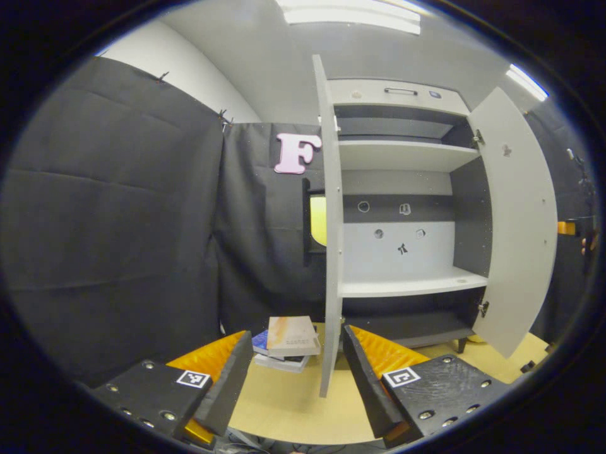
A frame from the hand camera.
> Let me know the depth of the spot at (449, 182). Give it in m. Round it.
Approximately 0.69m.
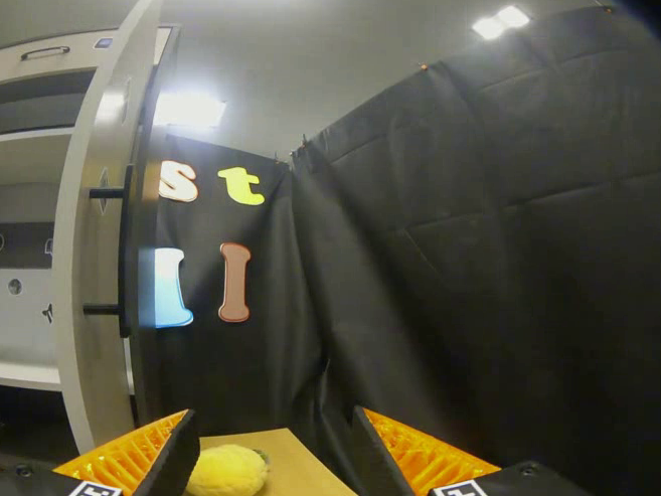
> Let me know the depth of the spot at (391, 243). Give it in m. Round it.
Approximately 1.03m.
